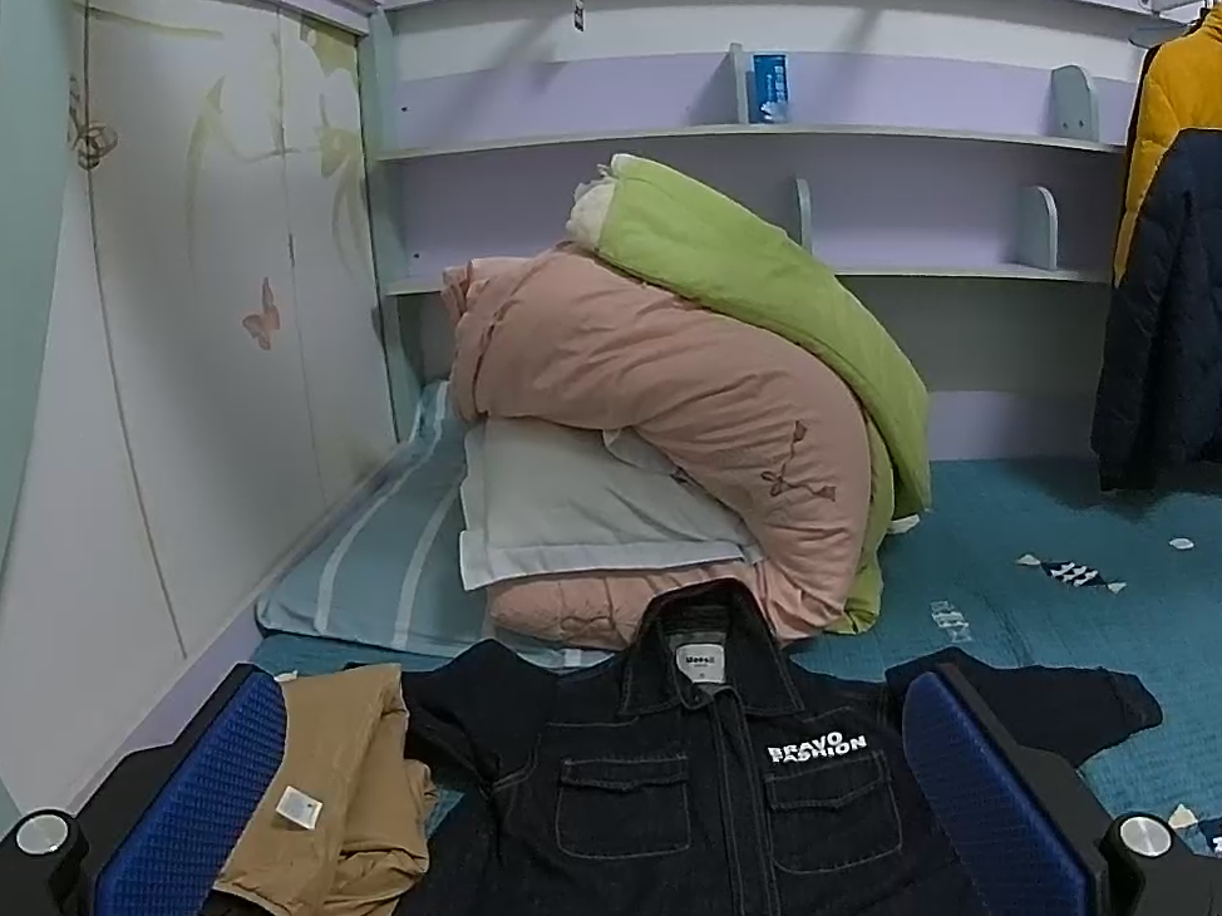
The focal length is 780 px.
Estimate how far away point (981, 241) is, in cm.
111.2
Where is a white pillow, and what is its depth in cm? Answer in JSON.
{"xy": [550, 503], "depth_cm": 83.0}
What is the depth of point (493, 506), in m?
0.84
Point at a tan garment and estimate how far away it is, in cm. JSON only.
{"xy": [328, 884], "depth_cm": 43.5}
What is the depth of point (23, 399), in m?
0.48
